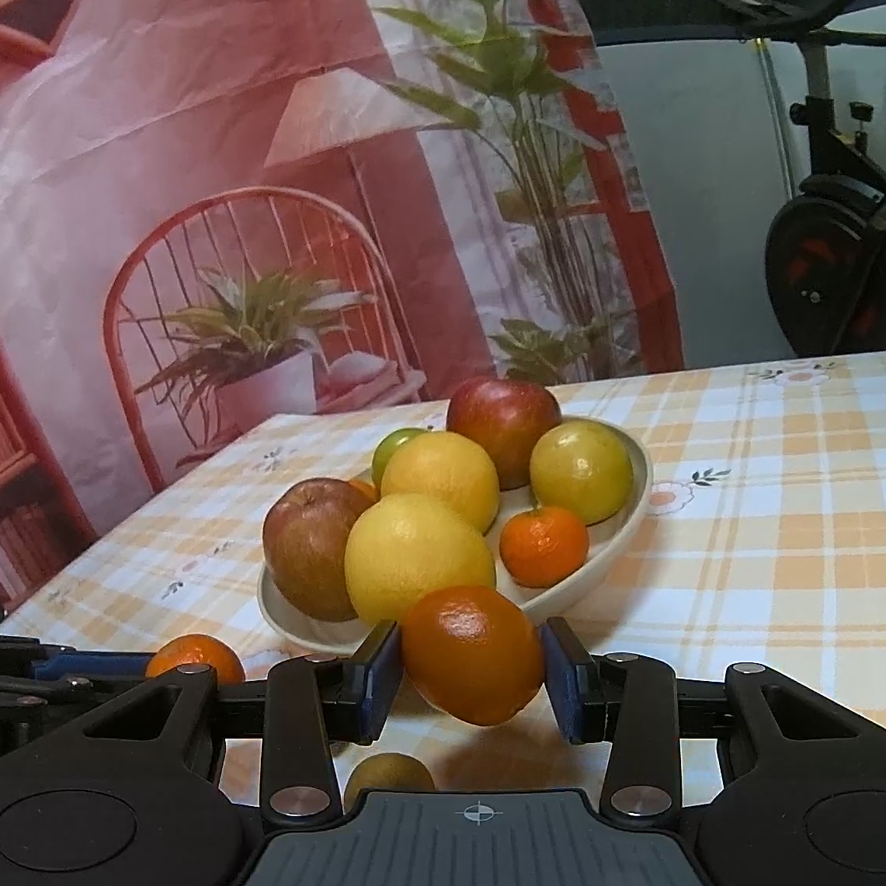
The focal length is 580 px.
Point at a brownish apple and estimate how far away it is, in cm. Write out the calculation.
Location: (306, 529)
Edge pixels: (302, 613), (323, 478)
Size in the image = √((323 − 302)² + (613 − 478)²) = 137 px
Real size ≈ 6.2 cm
Distance from the camera = focal length × real size / size in the image = 580 × 6.2 / 137 = 26.2 cm
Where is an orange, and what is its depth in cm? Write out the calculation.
Location: (470, 651)
Edge pixels: (423, 598), (521, 709)
Size in the image = √((521 − 423)² + (709 − 598)²) = 148 px
Real size ≈ 3.6 cm
Distance from the camera = focal length × real size / size in the image = 580 × 3.6 / 148 = 14.1 cm
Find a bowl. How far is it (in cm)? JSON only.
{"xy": [285, 616], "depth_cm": 24.8}
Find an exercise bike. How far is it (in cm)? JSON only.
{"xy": [863, 273], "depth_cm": 91.6}
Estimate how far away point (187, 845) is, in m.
0.044
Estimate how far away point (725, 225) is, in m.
1.282
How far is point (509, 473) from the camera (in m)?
0.294
